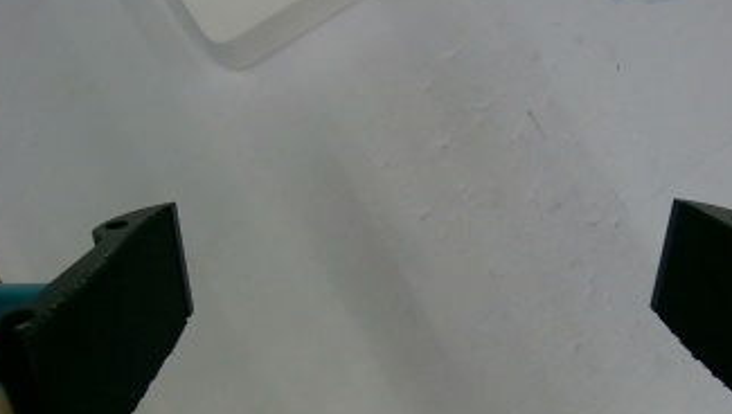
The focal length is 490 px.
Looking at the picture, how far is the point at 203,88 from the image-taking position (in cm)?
22.0

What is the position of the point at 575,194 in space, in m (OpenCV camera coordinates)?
(0.095, -0.006, 0.221)

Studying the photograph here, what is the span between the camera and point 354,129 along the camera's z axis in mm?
221

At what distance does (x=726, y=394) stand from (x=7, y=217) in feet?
1.073

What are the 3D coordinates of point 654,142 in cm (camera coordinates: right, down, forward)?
(13.3, -3.0, 22.4)

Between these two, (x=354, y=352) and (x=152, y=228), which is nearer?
(x=152, y=228)

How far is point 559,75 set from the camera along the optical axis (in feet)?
0.742

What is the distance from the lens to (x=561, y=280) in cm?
21.6

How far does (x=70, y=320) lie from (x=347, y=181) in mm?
159

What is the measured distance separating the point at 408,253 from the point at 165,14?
0.503 feet

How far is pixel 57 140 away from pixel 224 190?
0.077 metres

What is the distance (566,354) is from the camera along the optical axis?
0.213 meters

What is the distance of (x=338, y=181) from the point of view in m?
0.218

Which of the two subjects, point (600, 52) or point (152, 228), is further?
point (600, 52)

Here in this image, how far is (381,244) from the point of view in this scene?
0.707 feet

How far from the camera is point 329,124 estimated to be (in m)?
0.221

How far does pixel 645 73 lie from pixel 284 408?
223mm

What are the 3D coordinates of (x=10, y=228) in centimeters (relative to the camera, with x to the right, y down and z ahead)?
(-15.4, 0.9, 21.1)

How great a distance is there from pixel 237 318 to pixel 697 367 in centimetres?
20.6

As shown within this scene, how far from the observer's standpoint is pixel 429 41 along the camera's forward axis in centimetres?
22.6

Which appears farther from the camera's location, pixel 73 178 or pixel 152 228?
pixel 73 178
